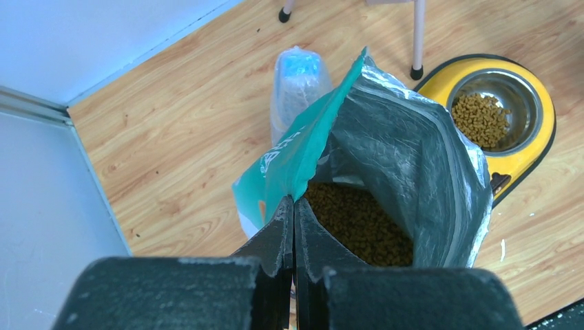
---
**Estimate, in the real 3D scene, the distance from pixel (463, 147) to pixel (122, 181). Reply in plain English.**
The vector from pixel (463, 147) to pixel (122, 181) has a length of 56.3 centimetres.

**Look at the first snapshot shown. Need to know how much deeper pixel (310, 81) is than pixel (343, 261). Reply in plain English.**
Along the optical axis, pixel (310, 81) is offset behind pixel (343, 261) by 23.1 centimetres.

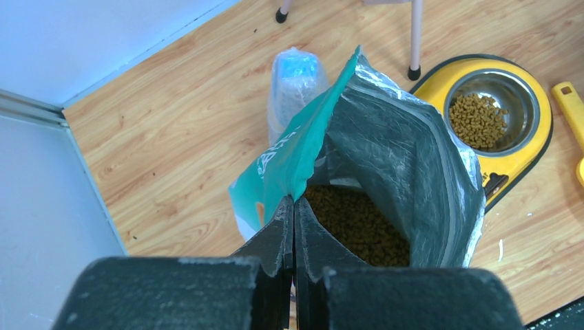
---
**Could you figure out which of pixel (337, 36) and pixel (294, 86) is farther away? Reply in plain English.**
Of pixel (337, 36) and pixel (294, 86), the camera is farther from pixel (337, 36).

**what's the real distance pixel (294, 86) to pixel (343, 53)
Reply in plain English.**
The distance of pixel (294, 86) from pixel (343, 53) is about 24.7 centimetres.

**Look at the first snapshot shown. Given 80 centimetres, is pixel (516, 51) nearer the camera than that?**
Yep

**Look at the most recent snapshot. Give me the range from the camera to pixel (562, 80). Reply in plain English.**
Pixel (562, 80) appears at a camera distance of 46.8 centimetres.

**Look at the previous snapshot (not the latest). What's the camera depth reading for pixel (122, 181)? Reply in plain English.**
Relative to the camera, pixel (122, 181) sits at a depth of 54.4 centimetres.

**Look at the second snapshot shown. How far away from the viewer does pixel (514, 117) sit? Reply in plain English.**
The picture puts pixel (514, 117) at a depth of 45.5 centimetres.

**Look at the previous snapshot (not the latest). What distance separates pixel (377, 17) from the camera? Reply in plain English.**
The scene depth at pixel (377, 17) is 51.2 centimetres.

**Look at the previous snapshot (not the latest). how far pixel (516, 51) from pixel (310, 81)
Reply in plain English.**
The Euclidean distance from pixel (516, 51) to pixel (310, 81) measures 39.5 centimetres.

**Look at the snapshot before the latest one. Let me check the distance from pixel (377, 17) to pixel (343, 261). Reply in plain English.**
Pixel (343, 261) lies at a distance from pixel (377, 17) of about 53.5 centimetres.

